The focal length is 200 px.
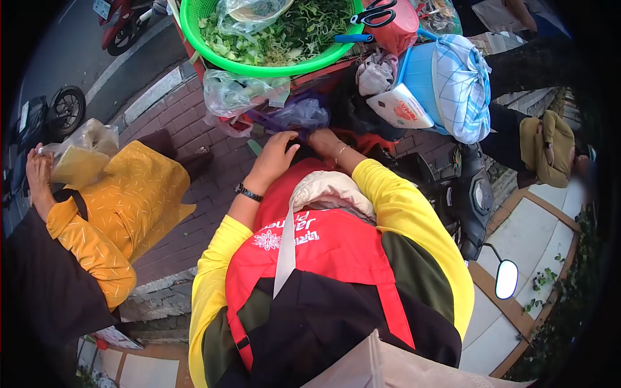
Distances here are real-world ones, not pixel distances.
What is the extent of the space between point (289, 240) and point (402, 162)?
35.18 inches

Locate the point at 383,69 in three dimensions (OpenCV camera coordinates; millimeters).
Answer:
(187, -299, 392)

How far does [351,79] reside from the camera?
443mm

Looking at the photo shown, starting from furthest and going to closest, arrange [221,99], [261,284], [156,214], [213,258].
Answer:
[156,214] → [213,258] → [221,99] → [261,284]

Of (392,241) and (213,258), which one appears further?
(213,258)

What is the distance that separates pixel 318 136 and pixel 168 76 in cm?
123.2

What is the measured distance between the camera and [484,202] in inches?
18.08

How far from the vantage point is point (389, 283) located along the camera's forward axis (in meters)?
0.186

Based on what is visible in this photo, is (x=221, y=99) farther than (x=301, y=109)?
No

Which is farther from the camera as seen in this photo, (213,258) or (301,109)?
(301,109)

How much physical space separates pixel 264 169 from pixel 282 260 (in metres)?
0.209

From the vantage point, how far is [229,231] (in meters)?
0.374

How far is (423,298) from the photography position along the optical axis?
15.5cm

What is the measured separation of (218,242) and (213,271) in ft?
0.211

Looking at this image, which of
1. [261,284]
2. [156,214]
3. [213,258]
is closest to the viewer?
[261,284]

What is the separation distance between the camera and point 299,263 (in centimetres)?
24.6

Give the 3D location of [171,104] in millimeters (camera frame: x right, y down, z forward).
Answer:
(-914, -598, 1016)

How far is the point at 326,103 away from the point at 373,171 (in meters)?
0.294

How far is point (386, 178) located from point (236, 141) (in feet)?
3.630

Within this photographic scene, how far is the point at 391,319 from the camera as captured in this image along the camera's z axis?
0.152m

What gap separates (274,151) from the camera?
410 millimetres

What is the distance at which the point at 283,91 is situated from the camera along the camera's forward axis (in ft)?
1.147

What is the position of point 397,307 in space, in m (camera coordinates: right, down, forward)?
(0.091, 0.116, 0.161)
